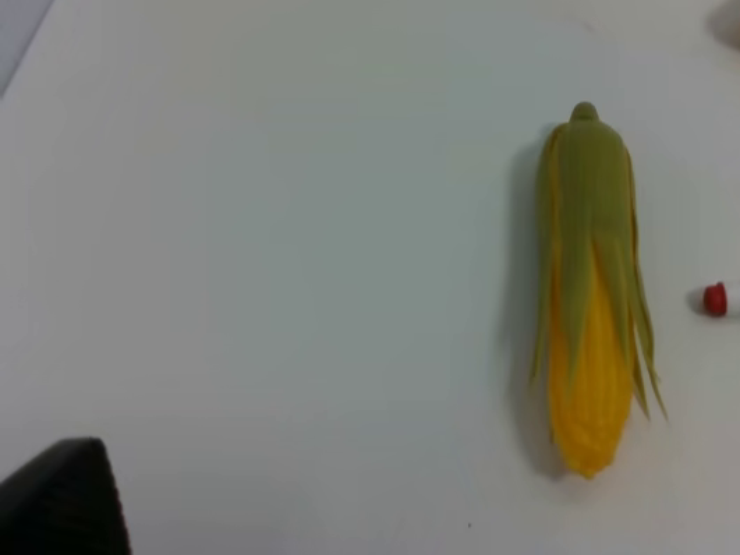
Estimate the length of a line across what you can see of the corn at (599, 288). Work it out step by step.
Actual size ~ 4.6 cm
Opposite edges: (538, 296), (641, 283)
Size in the image = sqrt((641 - 538)**2 + (296 - 283)**2) = 104 px
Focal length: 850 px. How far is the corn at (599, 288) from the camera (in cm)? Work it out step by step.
Depth = focal length * actual size / size in the image = 850 * 4.6 / 104 = 37.6 cm
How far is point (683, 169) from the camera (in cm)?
45.8
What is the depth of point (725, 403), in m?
0.369
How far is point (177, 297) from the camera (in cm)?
41.9
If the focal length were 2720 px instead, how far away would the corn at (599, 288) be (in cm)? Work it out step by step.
Depth = focal length * actual size / size in the image = 2720 * 4.6 / 104 = 120.3 cm
